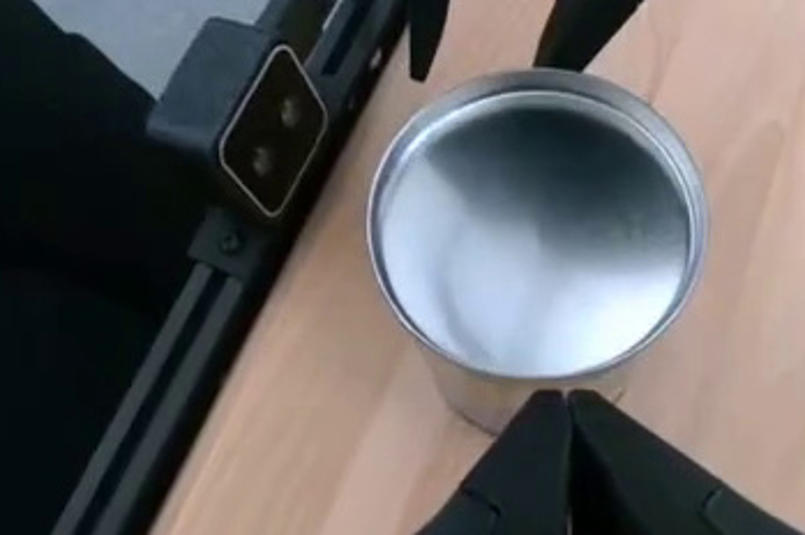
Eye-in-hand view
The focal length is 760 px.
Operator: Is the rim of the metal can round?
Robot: Yes, it is round.
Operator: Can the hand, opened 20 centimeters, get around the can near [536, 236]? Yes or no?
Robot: yes
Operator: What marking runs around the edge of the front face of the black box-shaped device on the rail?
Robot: A thin, light-coloured outline runs around the edge of its front face.
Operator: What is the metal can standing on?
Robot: The metal can is standing on a light wooden surface.
